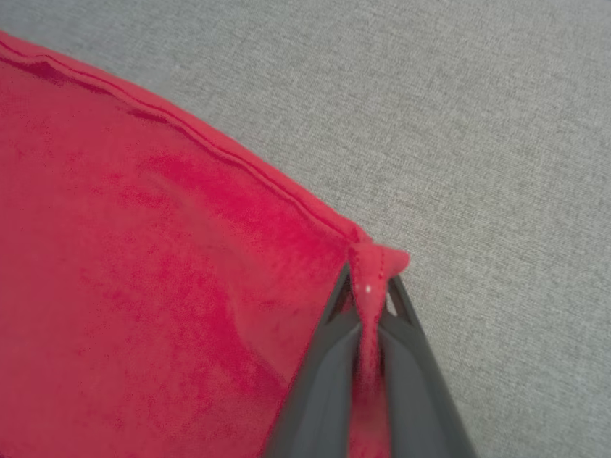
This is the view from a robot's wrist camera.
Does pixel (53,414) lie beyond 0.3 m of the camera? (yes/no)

no

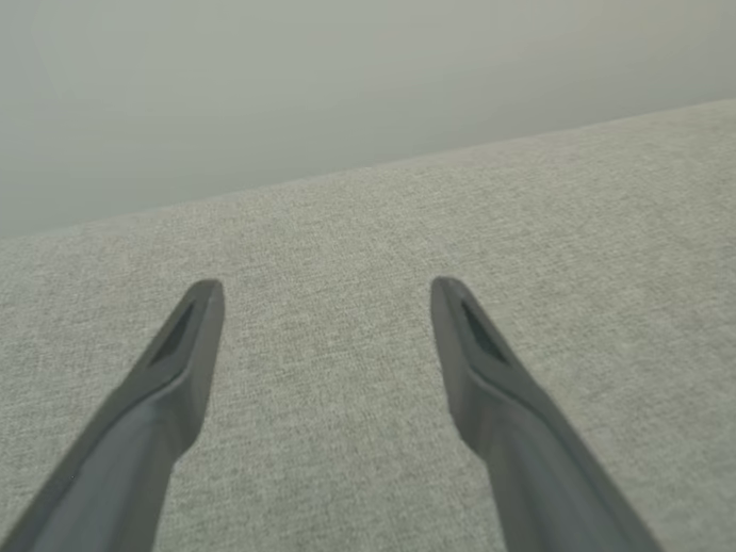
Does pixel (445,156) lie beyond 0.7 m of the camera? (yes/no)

no

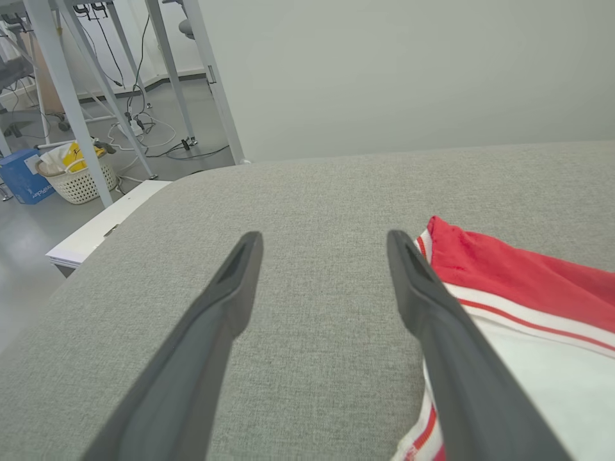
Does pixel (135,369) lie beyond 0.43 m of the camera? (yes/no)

no

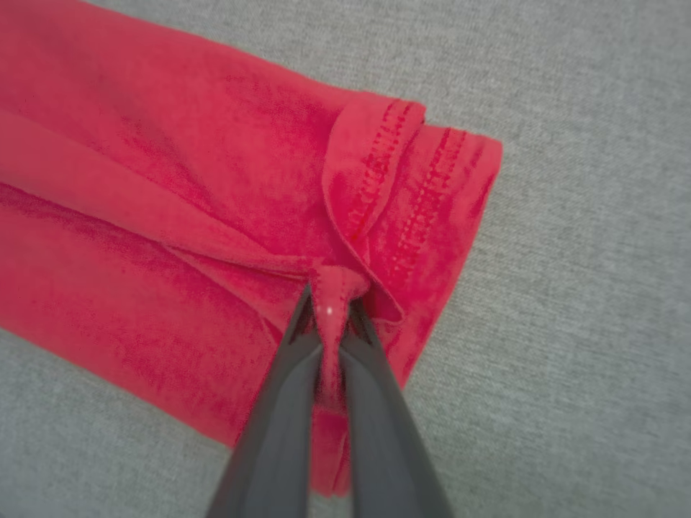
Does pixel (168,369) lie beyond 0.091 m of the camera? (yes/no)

yes

